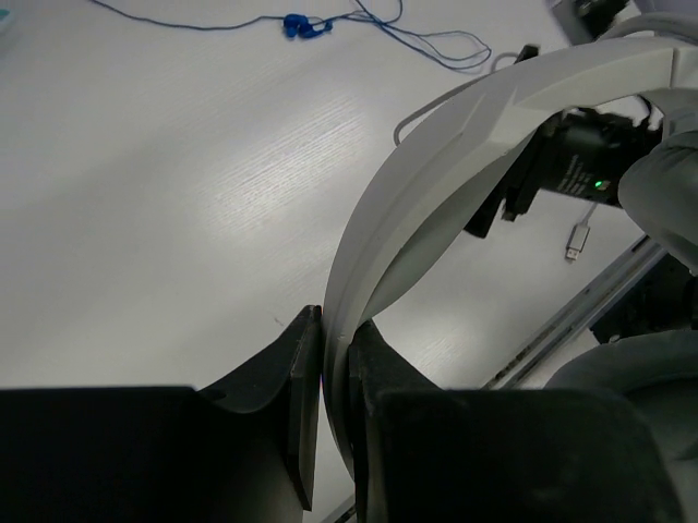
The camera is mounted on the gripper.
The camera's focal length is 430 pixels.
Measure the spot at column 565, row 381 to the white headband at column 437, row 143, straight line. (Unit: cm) 14.8 cm.
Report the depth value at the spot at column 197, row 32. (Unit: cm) 45.2 cm.
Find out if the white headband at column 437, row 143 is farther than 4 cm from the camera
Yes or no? Yes.
